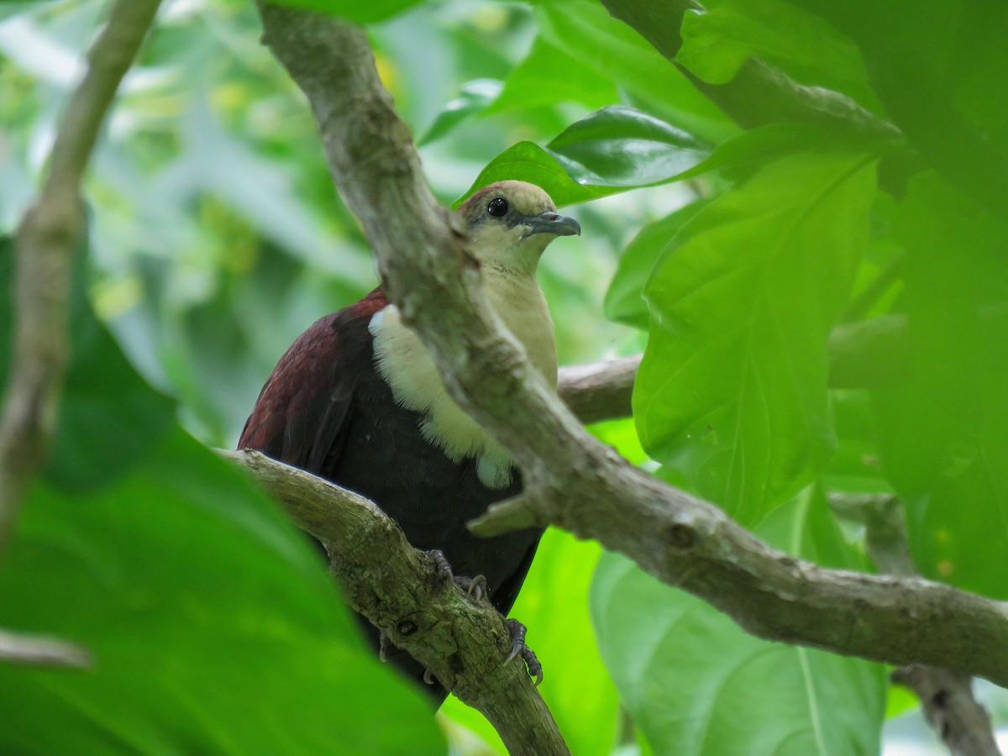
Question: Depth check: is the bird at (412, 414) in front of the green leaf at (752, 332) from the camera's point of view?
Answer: No

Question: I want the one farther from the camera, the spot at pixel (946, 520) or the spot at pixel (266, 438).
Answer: The spot at pixel (266, 438)

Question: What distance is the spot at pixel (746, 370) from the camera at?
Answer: About 20.9 inches

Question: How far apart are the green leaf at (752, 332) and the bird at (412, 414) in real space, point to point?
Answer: About 7.4 inches

